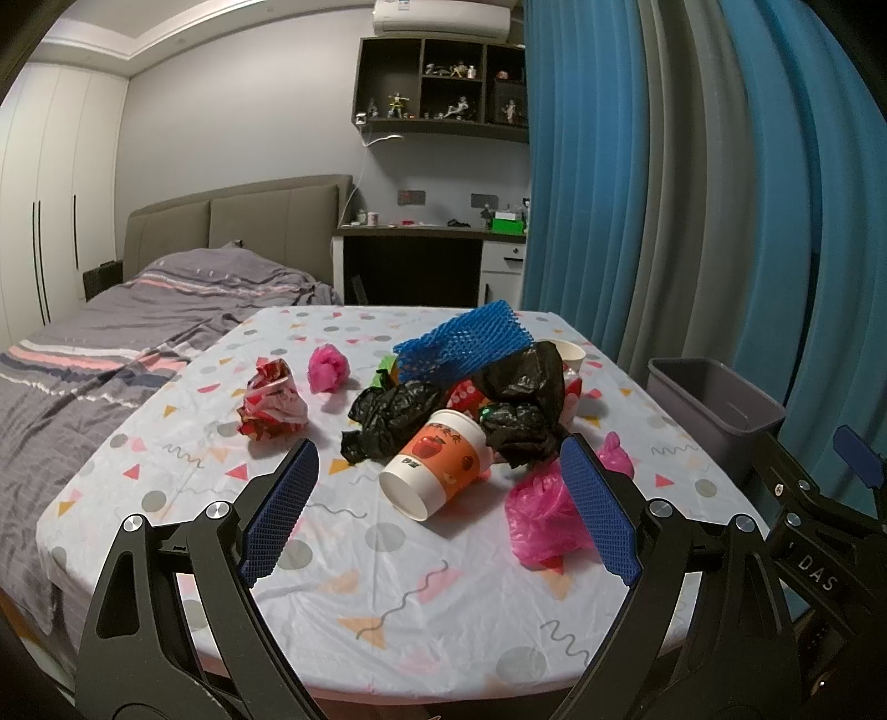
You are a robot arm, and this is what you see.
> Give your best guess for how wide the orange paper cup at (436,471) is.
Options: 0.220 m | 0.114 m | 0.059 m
0.059 m
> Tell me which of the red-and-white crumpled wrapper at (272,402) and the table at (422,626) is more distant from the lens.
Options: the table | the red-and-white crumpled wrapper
the red-and-white crumpled wrapper
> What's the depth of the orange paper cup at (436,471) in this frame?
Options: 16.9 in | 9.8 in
9.8 in
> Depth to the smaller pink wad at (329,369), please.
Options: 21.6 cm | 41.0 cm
41.0 cm
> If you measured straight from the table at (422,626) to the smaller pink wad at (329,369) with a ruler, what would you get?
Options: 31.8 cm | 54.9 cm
31.8 cm
